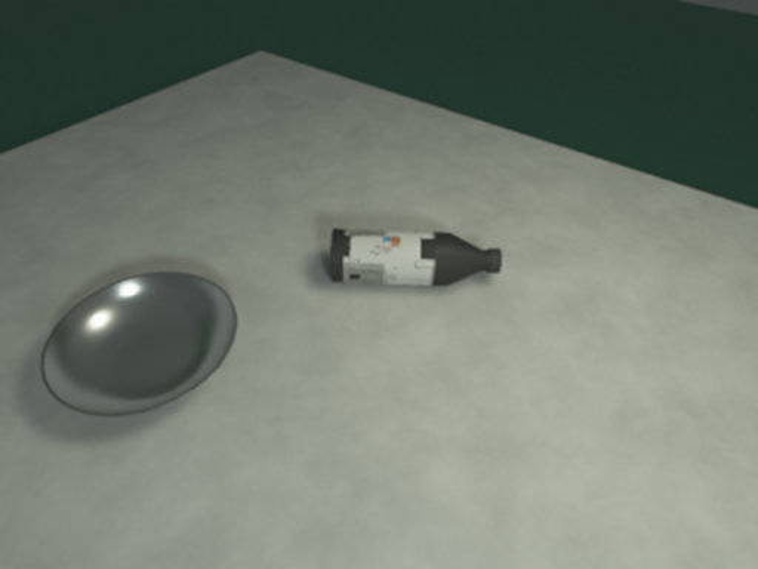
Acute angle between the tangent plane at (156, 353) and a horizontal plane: 0 deg
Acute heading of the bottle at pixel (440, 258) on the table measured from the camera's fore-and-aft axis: 90 deg
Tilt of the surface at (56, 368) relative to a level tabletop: 56 deg
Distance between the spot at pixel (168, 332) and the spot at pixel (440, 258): 30.9 cm
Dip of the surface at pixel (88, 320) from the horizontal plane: 50 deg
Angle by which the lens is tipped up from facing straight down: 45 deg
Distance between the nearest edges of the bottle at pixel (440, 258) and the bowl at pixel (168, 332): 11.3 cm
